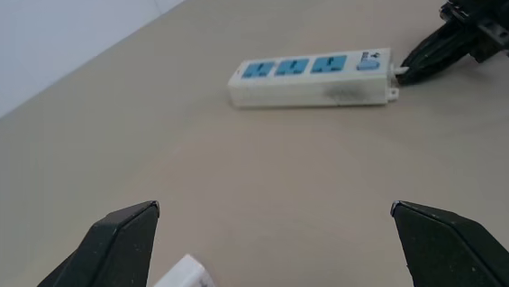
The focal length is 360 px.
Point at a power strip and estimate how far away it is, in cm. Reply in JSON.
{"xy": [355, 77], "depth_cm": 33.3}
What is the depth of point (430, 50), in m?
0.331
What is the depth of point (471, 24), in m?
0.304
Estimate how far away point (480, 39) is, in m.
0.310
